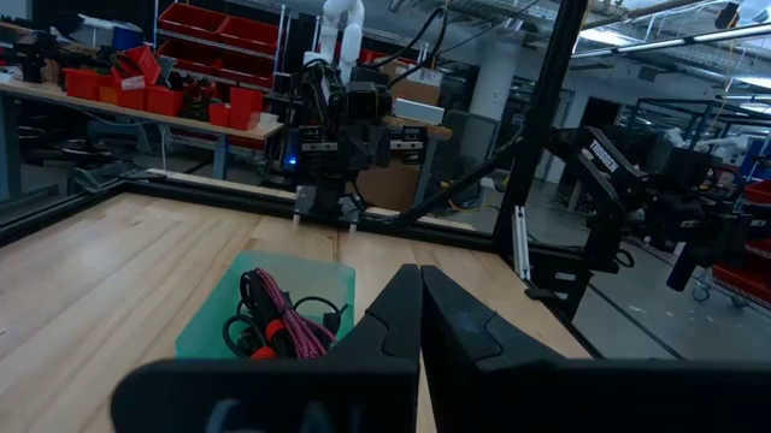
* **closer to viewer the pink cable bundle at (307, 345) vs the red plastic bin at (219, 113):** The pink cable bundle
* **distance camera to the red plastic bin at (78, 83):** 85 in
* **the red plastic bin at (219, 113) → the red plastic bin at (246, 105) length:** 6 in
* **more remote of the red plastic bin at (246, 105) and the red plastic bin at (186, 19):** The red plastic bin at (186, 19)
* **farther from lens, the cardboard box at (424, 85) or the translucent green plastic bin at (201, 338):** The cardboard box
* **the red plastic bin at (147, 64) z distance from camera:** 86 in
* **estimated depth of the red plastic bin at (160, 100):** 84 in
